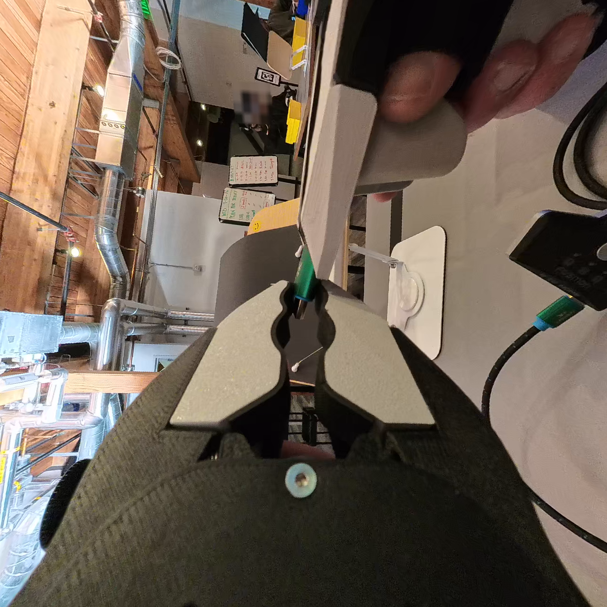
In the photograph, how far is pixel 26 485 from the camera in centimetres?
248.9

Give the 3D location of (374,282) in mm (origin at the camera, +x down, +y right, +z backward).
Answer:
(-53, 182, -650)

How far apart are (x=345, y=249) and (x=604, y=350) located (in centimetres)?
30.6

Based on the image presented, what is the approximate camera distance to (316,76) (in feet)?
0.39

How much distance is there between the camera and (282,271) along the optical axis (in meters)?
0.49

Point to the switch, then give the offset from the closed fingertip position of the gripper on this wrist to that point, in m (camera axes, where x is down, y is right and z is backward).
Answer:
[565,259], offset (-0.022, 0.193, -0.045)

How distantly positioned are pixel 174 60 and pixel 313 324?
20.565 ft

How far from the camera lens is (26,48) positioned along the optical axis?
101.04 inches

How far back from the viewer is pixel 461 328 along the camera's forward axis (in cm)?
36.5

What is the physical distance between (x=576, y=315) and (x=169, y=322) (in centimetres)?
489.3

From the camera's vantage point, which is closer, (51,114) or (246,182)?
(246,182)

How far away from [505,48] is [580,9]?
2.5cm

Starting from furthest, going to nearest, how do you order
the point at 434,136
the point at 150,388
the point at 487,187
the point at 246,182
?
the point at 246,182, the point at 487,187, the point at 434,136, the point at 150,388

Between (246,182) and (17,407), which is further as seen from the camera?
(17,407)

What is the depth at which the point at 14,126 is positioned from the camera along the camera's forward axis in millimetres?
2500

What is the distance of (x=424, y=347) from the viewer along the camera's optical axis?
435 mm

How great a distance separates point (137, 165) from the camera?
3888 mm

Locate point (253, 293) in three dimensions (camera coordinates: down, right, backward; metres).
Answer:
(-0.020, -0.105, -0.532)
